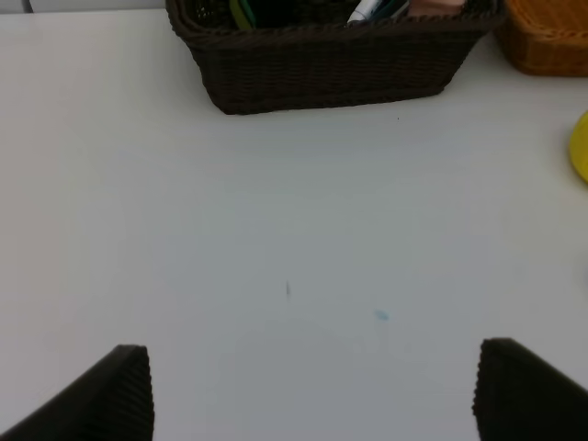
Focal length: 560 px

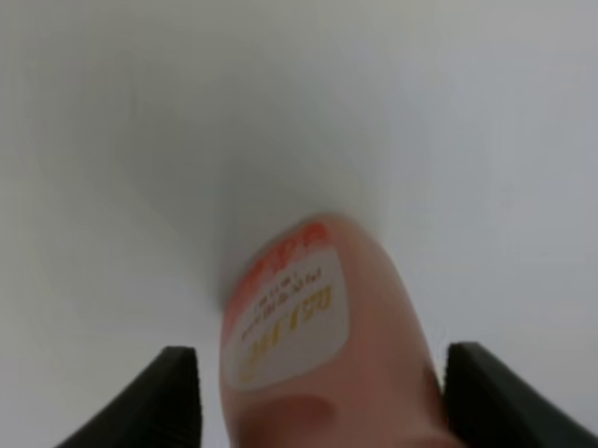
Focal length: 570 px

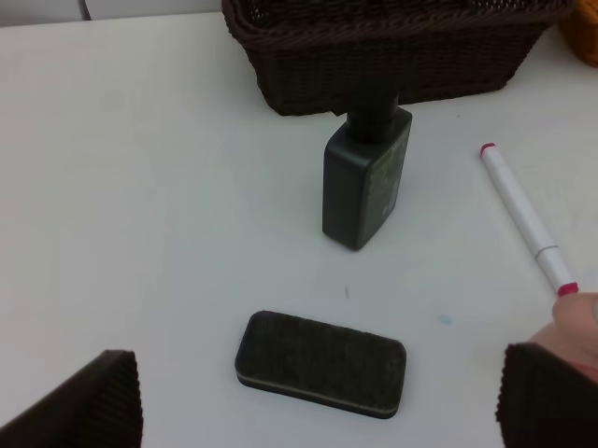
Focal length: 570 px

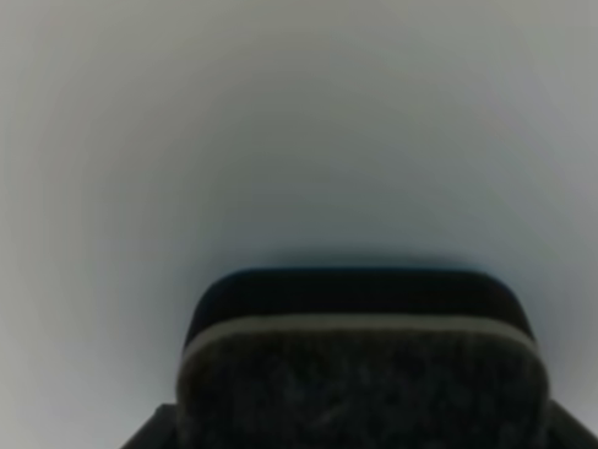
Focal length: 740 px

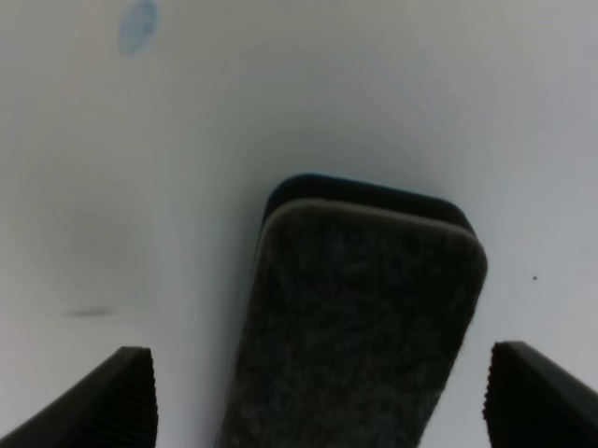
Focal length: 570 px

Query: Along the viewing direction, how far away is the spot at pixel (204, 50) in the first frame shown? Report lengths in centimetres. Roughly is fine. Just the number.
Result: 46
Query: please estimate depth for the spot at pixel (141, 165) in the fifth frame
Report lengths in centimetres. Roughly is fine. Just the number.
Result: 13
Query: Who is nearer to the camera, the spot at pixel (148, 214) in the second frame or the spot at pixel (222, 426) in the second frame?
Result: spot at pixel (148, 214) in the second frame
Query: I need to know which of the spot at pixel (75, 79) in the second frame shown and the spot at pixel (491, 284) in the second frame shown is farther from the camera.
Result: spot at pixel (491, 284) in the second frame shown
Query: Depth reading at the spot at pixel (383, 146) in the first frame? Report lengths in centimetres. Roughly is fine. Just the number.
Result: 54
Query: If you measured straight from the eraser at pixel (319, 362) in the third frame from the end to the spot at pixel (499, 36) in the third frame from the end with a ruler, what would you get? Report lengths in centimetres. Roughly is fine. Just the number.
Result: 32
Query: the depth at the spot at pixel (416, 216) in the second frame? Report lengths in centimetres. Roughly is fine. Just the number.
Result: 16
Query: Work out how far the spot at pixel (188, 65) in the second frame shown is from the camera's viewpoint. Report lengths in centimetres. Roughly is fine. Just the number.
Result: 13
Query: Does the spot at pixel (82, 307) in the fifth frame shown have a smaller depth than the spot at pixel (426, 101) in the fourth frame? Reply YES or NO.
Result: NO
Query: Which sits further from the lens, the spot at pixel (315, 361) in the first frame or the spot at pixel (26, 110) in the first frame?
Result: spot at pixel (26, 110) in the first frame
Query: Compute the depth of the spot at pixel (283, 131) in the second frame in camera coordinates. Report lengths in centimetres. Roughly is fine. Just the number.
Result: 14
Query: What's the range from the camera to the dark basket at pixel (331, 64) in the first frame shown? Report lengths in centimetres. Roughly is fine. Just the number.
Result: 50
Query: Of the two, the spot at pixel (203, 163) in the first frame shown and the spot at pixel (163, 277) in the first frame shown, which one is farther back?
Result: spot at pixel (203, 163) in the first frame shown
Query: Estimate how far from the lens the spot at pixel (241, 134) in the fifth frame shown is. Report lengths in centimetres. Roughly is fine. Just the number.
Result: 12
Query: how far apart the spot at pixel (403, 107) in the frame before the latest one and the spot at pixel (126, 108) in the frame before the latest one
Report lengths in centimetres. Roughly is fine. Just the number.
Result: 4
